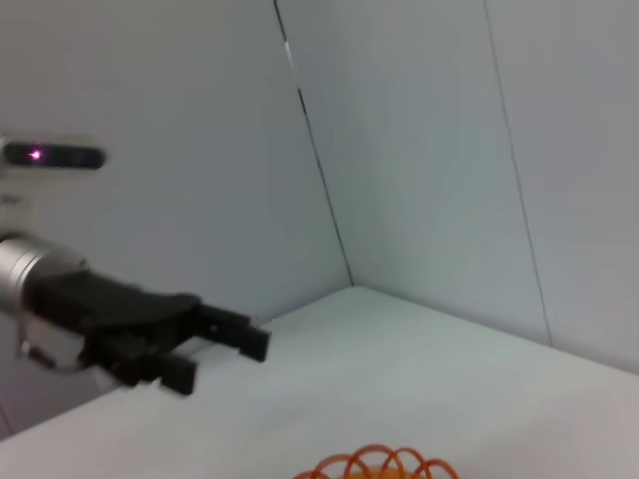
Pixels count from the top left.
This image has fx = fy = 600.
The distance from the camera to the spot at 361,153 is 78.4 cm.
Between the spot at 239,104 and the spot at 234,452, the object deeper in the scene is the spot at 239,104.
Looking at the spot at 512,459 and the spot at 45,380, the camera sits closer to the spot at 512,459.
